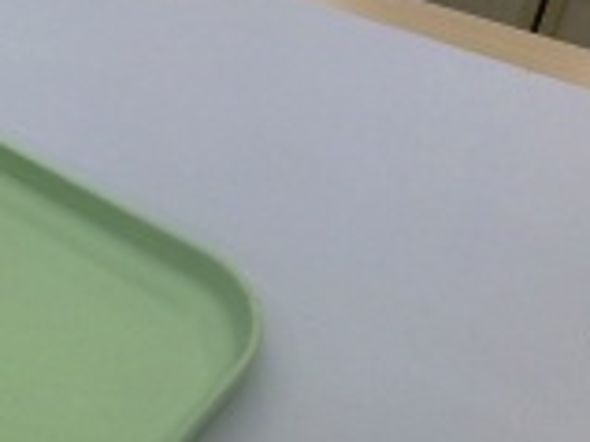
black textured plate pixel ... No black textured plate in view.
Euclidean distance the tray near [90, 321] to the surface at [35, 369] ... 1 in.
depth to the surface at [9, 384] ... 9 in.
